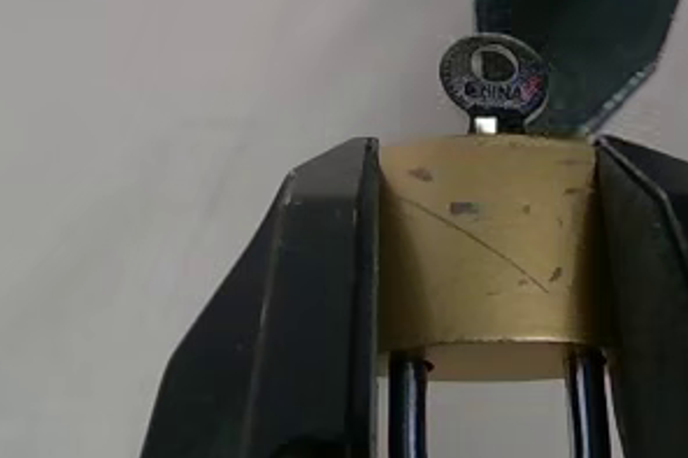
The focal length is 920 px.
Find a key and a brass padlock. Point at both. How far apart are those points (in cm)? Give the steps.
Key: pixel (491, 77), depth ≈ 10.5 cm
Brass padlock: pixel (486, 240), depth ≈ 8.8 cm
Gap in the image plane ≈ 1.6 cm
Depth gap = 10.5 − 8.8 = 1.7 cm
Distance = √(gap in the image plane² + depth gap²) = √(1.6² + 1.7²) = 2.3 cm
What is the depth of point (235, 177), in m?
0.215
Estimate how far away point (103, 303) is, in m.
0.194
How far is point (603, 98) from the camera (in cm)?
11.2
